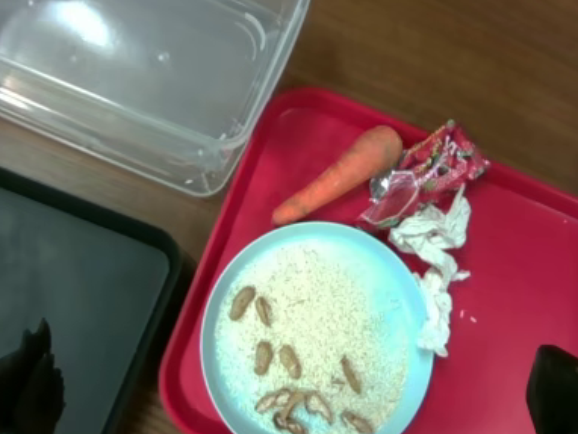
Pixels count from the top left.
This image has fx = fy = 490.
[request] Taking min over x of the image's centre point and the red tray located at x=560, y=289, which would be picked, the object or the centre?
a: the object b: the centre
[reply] b
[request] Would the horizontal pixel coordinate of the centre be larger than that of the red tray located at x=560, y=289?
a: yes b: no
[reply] b
